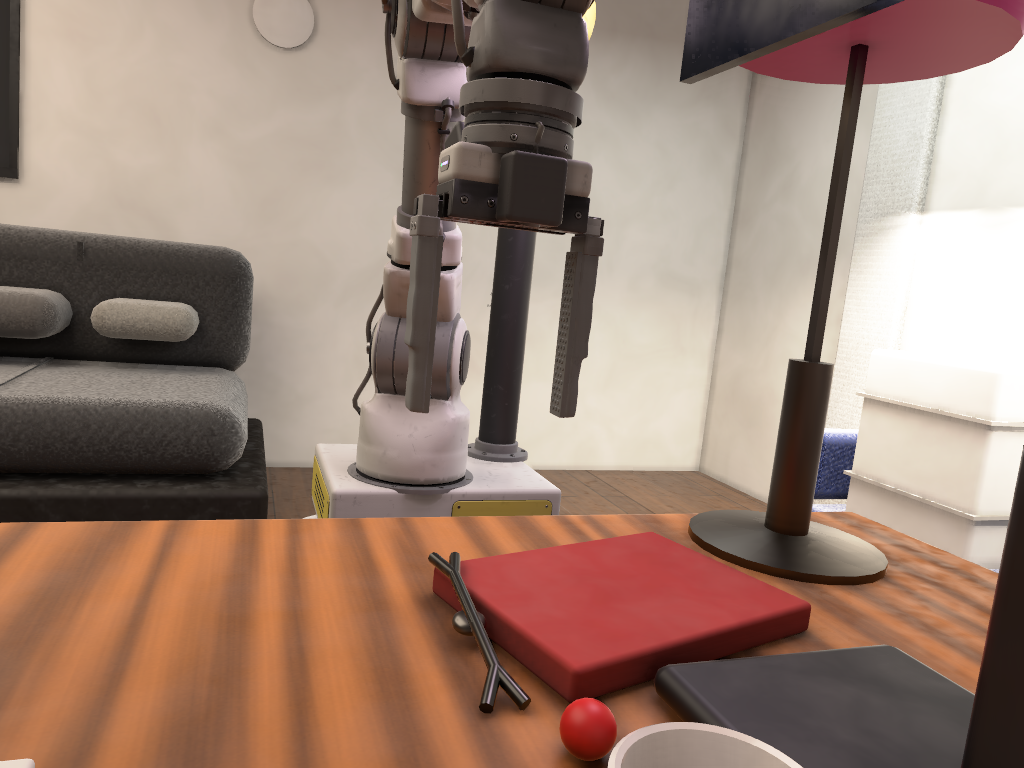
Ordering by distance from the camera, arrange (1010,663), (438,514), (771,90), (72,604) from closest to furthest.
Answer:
(1010,663), (72,604), (438,514), (771,90)

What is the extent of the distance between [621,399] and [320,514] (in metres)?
3.388

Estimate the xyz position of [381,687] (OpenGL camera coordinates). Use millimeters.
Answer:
(-71, -165, -404)

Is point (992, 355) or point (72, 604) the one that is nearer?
point (72, 604)

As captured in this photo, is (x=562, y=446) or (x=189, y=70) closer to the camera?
(x=189, y=70)

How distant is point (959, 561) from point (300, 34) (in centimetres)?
339.7

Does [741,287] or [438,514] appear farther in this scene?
[741,287]

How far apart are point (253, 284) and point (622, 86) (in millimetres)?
2122

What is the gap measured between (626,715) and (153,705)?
9.55 inches

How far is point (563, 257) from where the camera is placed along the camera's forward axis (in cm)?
390.9

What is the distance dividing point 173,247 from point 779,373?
287.8 centimetres

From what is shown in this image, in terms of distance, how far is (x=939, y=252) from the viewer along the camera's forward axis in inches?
112.60

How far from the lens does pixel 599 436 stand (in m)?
4.149

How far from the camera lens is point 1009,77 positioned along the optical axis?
8.622 feet

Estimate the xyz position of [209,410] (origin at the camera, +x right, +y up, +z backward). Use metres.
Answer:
(-0.945, -0.083, -2.322)

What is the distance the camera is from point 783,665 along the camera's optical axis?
433mm

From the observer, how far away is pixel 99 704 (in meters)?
0.365

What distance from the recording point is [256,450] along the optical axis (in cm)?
276.5

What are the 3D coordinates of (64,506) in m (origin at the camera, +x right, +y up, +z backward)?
(-1.279, -0.350, -2.124)

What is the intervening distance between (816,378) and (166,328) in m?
2.616

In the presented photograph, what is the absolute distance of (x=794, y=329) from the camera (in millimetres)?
3695

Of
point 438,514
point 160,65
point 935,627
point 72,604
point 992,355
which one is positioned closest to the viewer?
point 72,604

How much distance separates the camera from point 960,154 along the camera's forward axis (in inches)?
110.06
